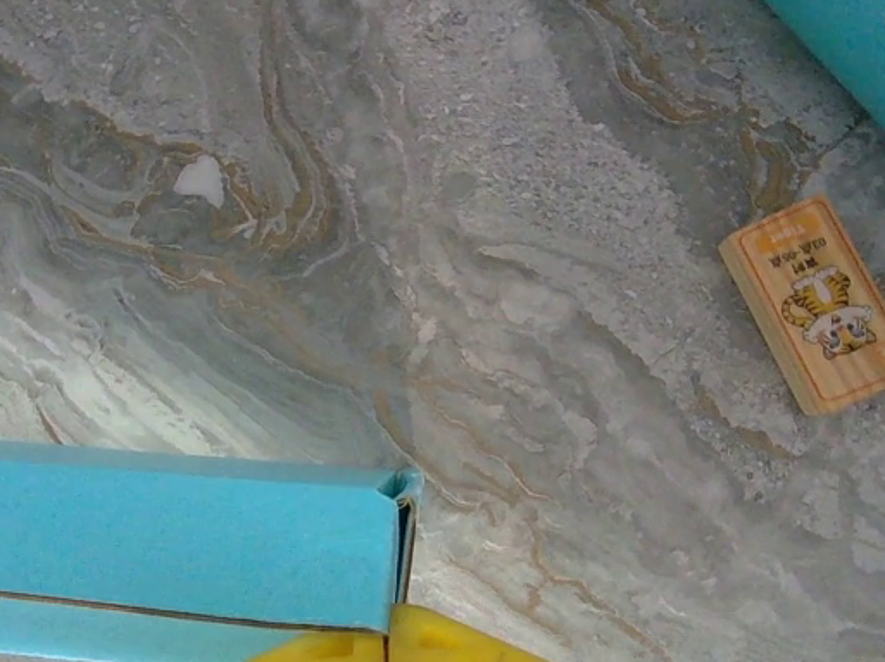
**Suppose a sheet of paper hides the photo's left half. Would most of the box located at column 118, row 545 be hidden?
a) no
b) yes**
b

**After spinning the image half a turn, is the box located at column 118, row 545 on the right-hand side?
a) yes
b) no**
a

